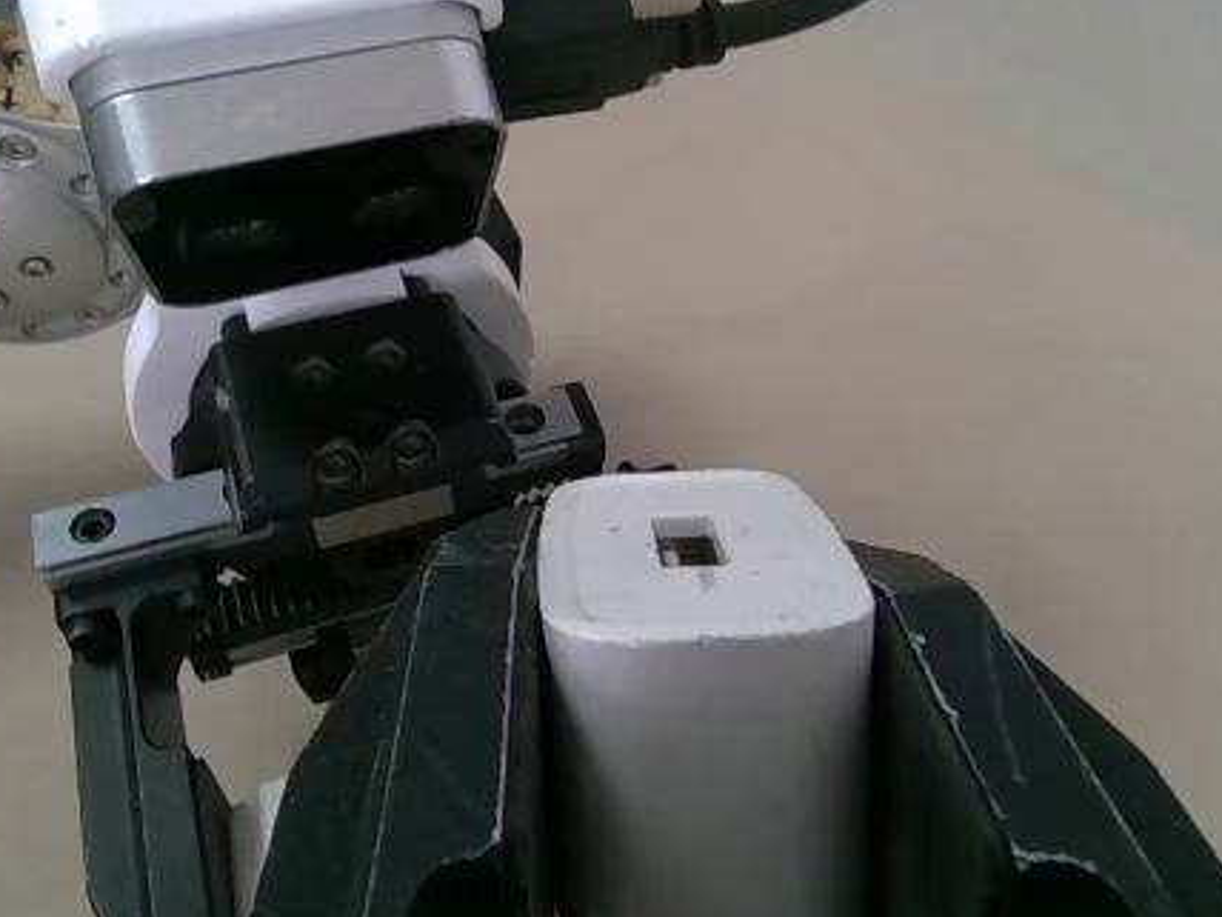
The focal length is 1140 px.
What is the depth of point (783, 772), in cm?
7.0
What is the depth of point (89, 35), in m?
0.102
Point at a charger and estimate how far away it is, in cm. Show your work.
Position in the image: (700, 649)
Opposite edges: (578, 779), (860, 775)
Apparent span = sqrt((860 - 578)^2 + (779 - 775)^2) = 282 px
True span ≈ 1.8 cm
Distance = focal length * true span / apparent span = 1140 * 1.8 / 282 = 7.3 cm
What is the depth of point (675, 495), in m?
0.087
